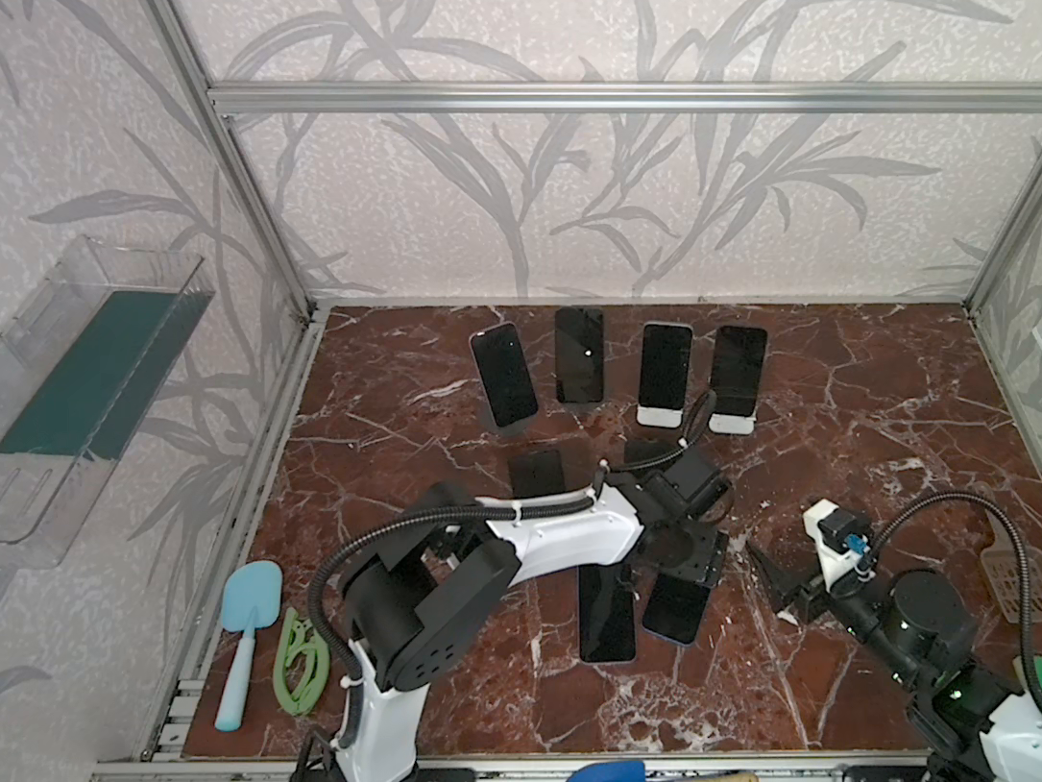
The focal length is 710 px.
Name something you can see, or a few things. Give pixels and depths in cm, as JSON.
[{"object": "black folding stand", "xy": [664, 452], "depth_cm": 75.9}, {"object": "purple-edged phone", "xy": [608, 629], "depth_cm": 87.2}, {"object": "pink-edged phone", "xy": [508, 387], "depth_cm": 102.1}]
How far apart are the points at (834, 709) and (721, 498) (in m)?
0.30
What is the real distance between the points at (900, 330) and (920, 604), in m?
0.68
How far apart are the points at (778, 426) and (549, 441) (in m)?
0.35
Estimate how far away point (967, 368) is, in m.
1.17
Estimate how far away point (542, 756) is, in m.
0.80
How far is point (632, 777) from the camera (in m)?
0.78
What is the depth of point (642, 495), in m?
0.71
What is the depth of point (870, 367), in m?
1.17
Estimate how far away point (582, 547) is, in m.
0.60
